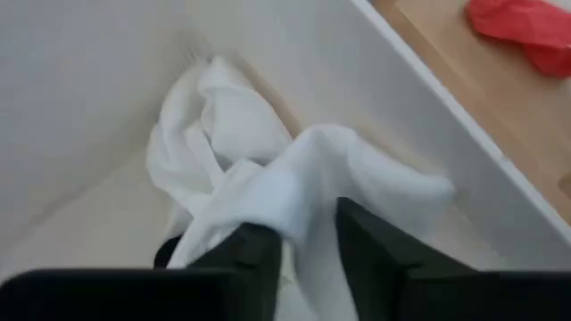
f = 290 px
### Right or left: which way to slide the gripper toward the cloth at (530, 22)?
right

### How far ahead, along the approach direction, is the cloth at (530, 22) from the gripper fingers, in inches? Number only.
8.7

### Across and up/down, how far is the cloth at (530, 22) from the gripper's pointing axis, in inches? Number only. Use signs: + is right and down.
[9.1, -3.3]

